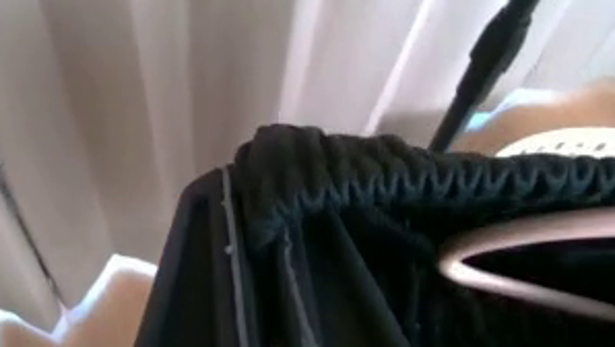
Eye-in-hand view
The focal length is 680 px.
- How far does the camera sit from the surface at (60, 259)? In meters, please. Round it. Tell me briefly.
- I'd estimate 1.03 meters.
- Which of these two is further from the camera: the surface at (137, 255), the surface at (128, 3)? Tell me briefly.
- Looks like the surface at (137, 255).
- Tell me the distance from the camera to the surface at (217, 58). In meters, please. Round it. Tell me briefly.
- Around 0.83 meters.
